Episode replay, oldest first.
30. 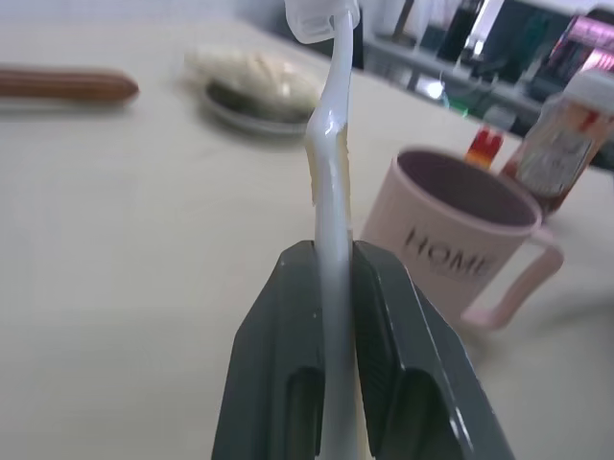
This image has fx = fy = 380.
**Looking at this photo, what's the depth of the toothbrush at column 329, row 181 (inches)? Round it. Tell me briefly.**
Somewhere near 4 inches.

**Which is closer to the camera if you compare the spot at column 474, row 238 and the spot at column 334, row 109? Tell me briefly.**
Looks like the spot at column 334, row 109.

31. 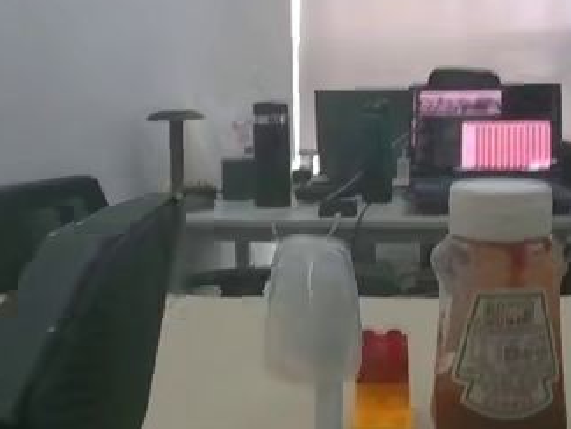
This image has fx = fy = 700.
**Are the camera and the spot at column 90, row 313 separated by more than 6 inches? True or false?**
false

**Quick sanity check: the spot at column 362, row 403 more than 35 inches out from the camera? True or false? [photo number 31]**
false

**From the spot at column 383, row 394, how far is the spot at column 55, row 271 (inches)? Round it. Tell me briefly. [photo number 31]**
Looks like 15 inches.

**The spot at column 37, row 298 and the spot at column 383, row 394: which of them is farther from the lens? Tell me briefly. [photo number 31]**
Farther: the spot at column 383, row 394

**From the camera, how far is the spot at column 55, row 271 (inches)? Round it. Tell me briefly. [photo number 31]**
About 3 inches.

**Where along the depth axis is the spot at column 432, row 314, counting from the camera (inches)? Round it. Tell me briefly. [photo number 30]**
3 inches from the camera.

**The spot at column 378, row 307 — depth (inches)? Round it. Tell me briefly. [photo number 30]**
Roughly 3 inches.

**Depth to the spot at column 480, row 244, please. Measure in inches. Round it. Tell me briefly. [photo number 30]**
Maybe 7 inches.

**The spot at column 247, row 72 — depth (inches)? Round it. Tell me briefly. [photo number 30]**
About 17 inches from the camera.

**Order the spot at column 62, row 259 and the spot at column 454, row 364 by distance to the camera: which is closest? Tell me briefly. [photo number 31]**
The spot at column 62, row 259 is the nearer one.

